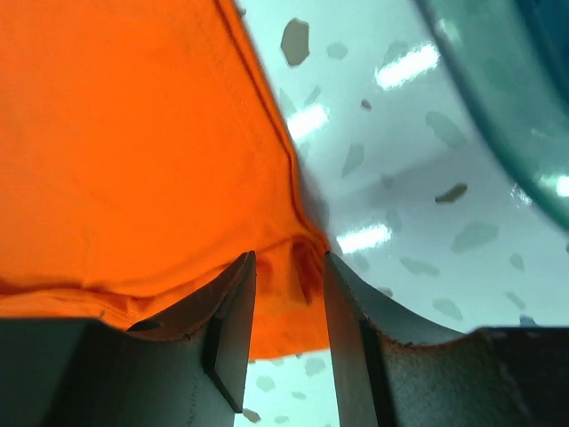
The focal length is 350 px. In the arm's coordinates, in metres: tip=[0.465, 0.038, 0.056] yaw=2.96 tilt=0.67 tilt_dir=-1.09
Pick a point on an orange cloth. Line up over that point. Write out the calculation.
Orange cloth: at (148, 162)
Where the gripper would land: (323, 227)
Offset right in the picture ≈ -0.116 m
Offset up in the picture ≈ 0.025 m
Picture right, in the arm's axes = (cos(yaw), sin(yaw)) = (cos(2.96), sin(2.96)) = (-0.984, 0.181)
Picture up, in the arm's axes = (-sin(yaw), cos(yaw)) = (-0.181, -0.984)
Move = offset right × picture right + offset up × picture up = -0.116 × (-0.984, 0.181) + 0.025 × (-0.181, -0.984) = (0.110, -0.046) m
New position = tip + move = (0.465, 0.038) + (0.110, -0.046) = (0.575, -0.008) m
Distance to move = √(0.110² + (-0.046)²) = 0.119 m
Already lined up (within 0.02 m)? 0.119 ≥ 0.02, so no
